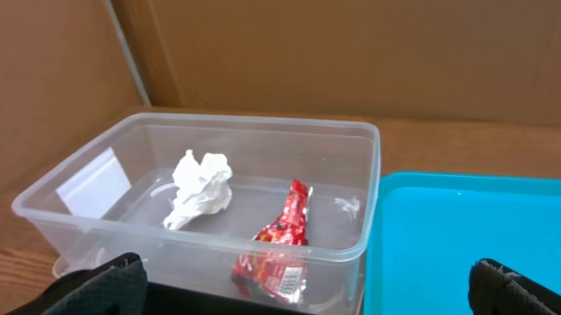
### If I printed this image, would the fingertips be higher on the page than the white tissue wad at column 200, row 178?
No.

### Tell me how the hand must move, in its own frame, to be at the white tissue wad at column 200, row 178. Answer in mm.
Left 114 mm, down 107 mm, forward 236 mm.

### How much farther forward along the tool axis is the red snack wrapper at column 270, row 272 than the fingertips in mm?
129 mm.

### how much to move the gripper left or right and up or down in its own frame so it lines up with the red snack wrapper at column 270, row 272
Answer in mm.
Left 30 mm, down 131 mm.

